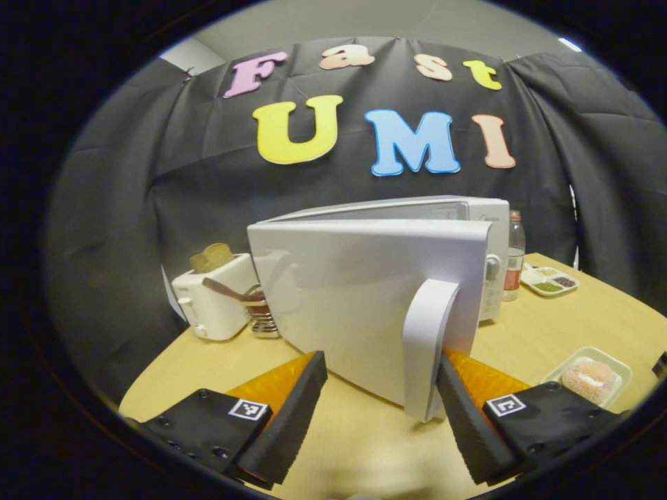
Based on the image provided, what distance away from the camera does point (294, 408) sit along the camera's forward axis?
0.076 m

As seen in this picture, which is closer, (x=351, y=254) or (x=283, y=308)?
(x=351, y=254)

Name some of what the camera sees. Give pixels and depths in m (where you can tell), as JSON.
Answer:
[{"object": "red label", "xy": [512, 279], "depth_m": 0.392}, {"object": "pale wooden tabletop", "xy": [577, 327]}, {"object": "white toaster", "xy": [211, 309], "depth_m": 0.419}]

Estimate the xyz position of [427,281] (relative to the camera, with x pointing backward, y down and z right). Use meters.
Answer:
(-0.124, 0.022, 0.056)

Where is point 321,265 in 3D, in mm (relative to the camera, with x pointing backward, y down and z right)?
(-207, 16, -12)

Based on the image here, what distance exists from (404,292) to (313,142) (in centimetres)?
77.1

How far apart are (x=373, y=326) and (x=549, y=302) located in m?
0.512

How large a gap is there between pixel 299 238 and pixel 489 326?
1.368 feet

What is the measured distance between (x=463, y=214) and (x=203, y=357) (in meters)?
0.607

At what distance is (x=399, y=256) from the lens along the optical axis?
0.452 feet

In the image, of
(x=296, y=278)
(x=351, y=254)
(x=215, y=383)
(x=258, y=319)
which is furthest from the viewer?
(x=258, y=319)

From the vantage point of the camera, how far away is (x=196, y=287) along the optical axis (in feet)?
1.318

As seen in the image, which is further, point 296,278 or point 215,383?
point 215,383

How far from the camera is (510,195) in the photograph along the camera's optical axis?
0.699 meters

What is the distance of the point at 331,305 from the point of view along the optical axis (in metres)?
0.216

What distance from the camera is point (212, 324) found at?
1.391 ft

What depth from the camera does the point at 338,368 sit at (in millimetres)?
260

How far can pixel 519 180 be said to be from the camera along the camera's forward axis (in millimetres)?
681
